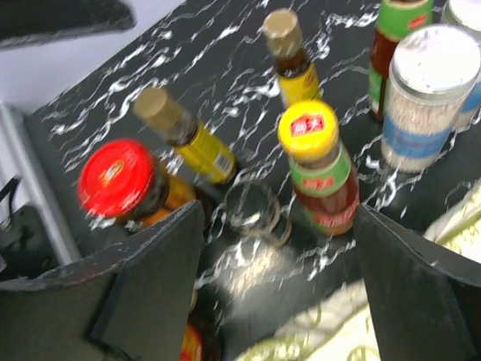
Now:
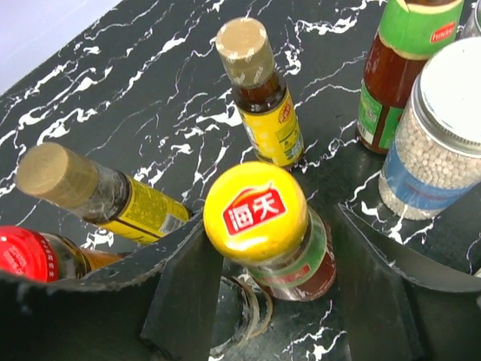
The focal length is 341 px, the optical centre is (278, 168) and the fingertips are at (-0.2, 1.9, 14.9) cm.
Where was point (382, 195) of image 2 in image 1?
[382, 153]
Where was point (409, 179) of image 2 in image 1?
[396, 132]
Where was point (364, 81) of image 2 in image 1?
[370, 61]
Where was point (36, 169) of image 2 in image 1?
[148, 99]
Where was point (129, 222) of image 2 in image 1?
[196, 149]
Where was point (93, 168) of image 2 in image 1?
[178, 107]
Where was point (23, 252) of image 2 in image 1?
[136, 155]
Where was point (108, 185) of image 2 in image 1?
[186, 119]
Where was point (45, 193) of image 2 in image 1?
[152, 116]
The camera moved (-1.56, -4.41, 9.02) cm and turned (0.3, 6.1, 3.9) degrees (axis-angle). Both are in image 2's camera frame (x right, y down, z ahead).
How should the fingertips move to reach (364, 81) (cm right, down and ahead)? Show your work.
In image 1: (370, 61)
Lens distortion: small
Without the rotation = (370, 61) rotated by (-0.3, -6.1, -3.9) degrees = (325, 61)
Parallax in x = 325 − 364 = -39 px
Pixels from centre = 325 − 278 = 47 px
Depth = (focal length × move right − pixels from centre × move ahead) / parallax = (341 × (-1.56) − 47 × 9.02) / (-39) = (-531.96 − 423.94) / (-39) = -955.9 / (-39) = 24.5 cm
Right of the camera = (x − centre x) × depth / focal length = (364 − 278) × 24.5 / 341 = 6.2 cm
Down from the camera = (y − centre y) × depth / focal length = (81 − 168) × 24.5 / 341 = -6.3 cm
From the fingertips = (right, down, depth) − fingertips = (6.2, -6.3, 24.5) − (-0.2, 1.9, 14.9) = (6.4, -8.2, 9.6) cm
Is that point where the fingertips would close? no
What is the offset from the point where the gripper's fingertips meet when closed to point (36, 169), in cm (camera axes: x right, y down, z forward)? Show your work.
In image 1: (148, 99)
Lens distortion: small
Without the rotation = (148, 99) rotated by (-0.3, -6.1, -3.9) degrees = (100, 108)
Parallax in x = 100 − 36 = 64 px
Pixels from centre = 100 − 278 = -178 px
Depth = (focal length × move right − pixels from centre × move ahead) / parallax = (341 × (-1.56) − (-178) × 9.02) / 64 = (-531.96 − (-1605.56)) / 64 = 1073.6 / 64 = 16.8 cm
Right of the camera ≈ -12.1 cm
Down from the camera ≈ 0.1 cm
From the fingertips = (right, down, depth) − fingertips = (-12.1, 0.1, 16.8) − (-0.2, 1.9, 14.9) = (-11.9, -1.8, 1.9) cm
Is that point where the fingertips would close? no
